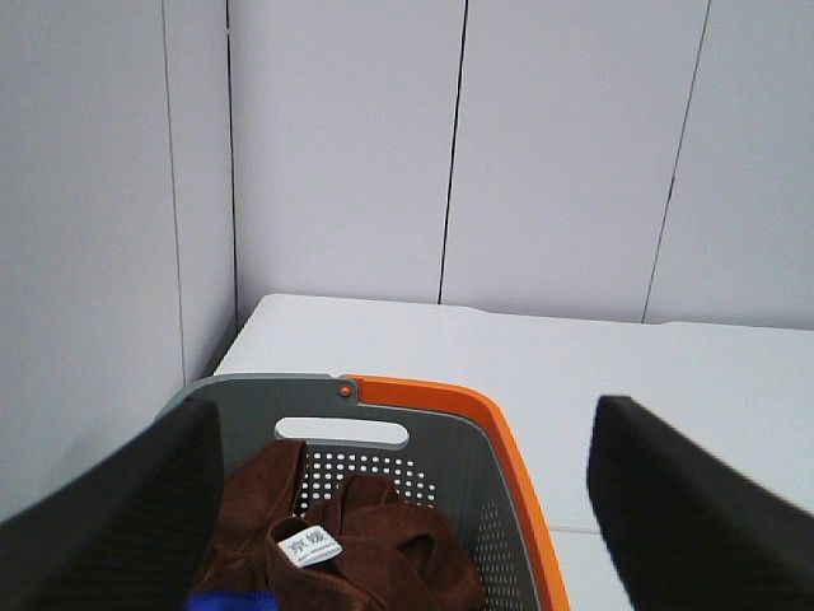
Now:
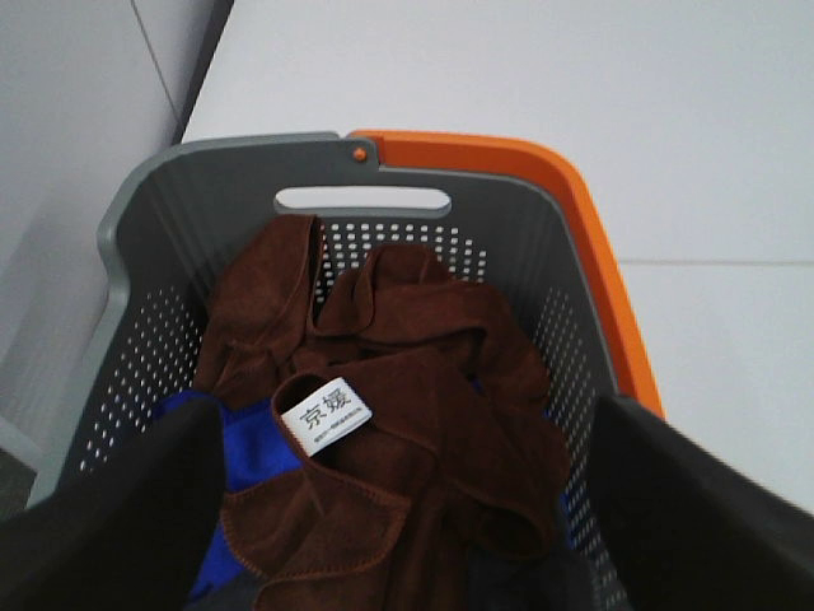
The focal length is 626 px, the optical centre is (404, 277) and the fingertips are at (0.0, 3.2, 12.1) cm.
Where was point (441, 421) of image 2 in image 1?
[393, 589]
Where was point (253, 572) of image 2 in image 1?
out of view
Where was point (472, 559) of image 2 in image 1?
out of view
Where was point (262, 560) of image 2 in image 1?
out of view
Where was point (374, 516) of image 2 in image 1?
out of view
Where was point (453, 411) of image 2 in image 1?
[403, 587]
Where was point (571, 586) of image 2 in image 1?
out of view
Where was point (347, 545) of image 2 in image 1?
out of view
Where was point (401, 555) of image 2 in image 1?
out of view
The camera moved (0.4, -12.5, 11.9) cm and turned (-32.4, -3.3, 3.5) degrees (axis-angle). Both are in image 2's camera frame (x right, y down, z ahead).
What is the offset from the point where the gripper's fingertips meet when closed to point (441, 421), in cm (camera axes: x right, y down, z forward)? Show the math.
Match in image 1: (393, 589)
Lens distortion: small
With the camera's turn undone = (393, 589) rotated by (32.4, 3.3, -3.5) degrees = (436, 211)
Parallax in y = 211 - 421 = -210 px
Pixels from centre = 211 - 277 = -66 px
Depth = (focal length · move down - pixels from centre · move ahead) / parallax = (626 · (-12.5) - (-66) · 11.9) / (-210) = (-7825 - (-785.4)) / (-210) = -7039.6 / (-210) = 33.5 cm
Right of the camera = (x - centre x) · depth / focal length = (441 - 404) · 33.5 / 626 = 2.0 cm
Down from the camera = (y - centre y) · depth / focal length = (421 - 277) · 33.5 / 626 = 7.7 cm
From the fingertips = (right, down, depth) - fingertips = (2.0, 7.7, 33.5) - (0.0, 3.2, 12.1) = (2.0, 4.5, 21.4) cm
Would the fingertips close on that exact spot? no
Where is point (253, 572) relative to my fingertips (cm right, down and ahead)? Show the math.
Match in image 1: out of view, so can't triangulate
Estimated depth ≈ 30.8 cm
Right of the camera ≈ -7.3 cm
Down from the camera ≈ 14.3 cm
From the fingertips = (right, down, depth) - fingertips = (-7.3, 14.3, 30.8) - (0.0, 3.2, 12.1) = (-7.3, 11.1, 18.7) cm
Would the fingertips close on that exact spot? no
